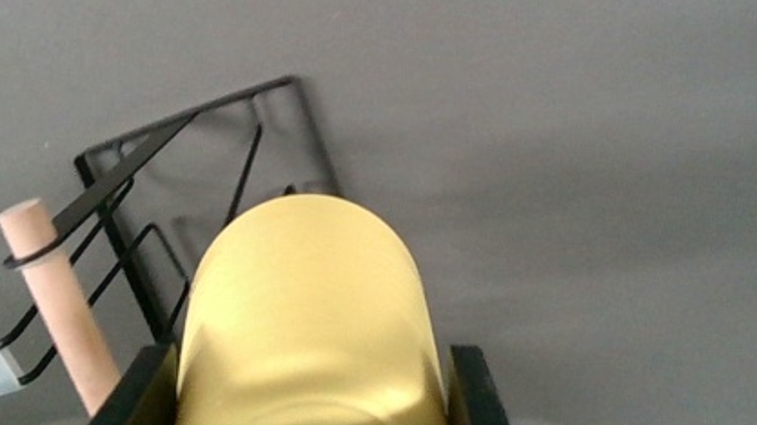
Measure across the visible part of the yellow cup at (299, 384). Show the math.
Physical span: about 5.6 cm
Endpoints: (178, 384), (440, 384)
Span in pixels = 440 - 178 = 262 px
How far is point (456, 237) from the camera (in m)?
0.394
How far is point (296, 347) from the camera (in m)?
0.140
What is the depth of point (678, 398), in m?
0.414
